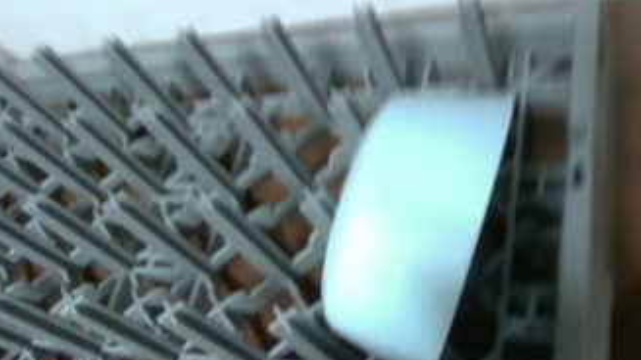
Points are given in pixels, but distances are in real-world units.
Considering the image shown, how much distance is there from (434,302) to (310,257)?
0.473 ft

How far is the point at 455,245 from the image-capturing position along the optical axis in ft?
0.659

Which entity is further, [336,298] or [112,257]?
[112,257]

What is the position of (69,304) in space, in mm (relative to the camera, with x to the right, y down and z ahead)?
(-145, 73, 384)

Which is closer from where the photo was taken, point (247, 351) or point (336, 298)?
point (336, 298)

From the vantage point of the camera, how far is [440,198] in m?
0.205

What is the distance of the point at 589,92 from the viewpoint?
10.09 inches

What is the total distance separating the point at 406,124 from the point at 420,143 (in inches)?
0.42

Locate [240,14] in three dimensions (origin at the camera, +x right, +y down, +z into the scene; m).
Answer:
(-0.056, -0.119, 0.484)

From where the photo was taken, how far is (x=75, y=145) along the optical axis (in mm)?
464

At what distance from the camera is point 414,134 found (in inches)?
8.60

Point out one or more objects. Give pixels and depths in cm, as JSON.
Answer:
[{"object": "light blue bowl", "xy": [420, 222], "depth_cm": 20.6}]

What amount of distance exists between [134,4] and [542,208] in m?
0.347

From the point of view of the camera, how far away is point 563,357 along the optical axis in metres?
0.190

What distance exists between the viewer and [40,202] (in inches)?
15.97

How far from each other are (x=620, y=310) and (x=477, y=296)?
66 mm

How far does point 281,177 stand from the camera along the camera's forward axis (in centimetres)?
37.7
